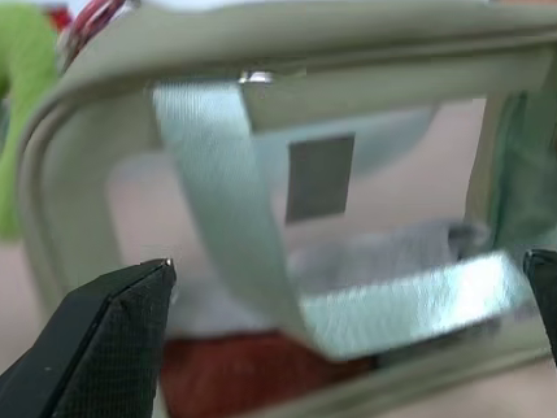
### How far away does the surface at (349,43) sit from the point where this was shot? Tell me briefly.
In this image, the depth of the surface at (349,43) is roughly 15.4 cm.

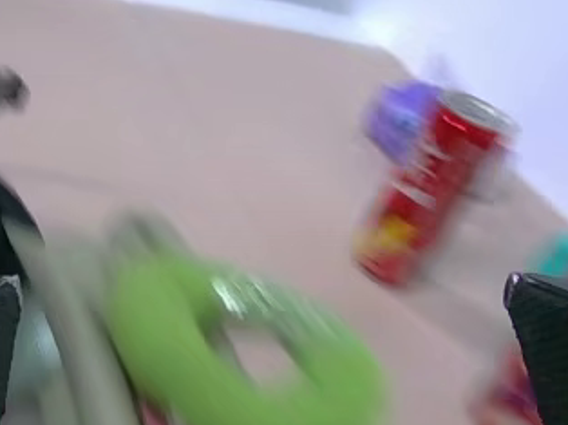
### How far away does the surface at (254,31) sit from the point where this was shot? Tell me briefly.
In this image, the depth of the surface at (254,31) is roughly 88.4 cm.

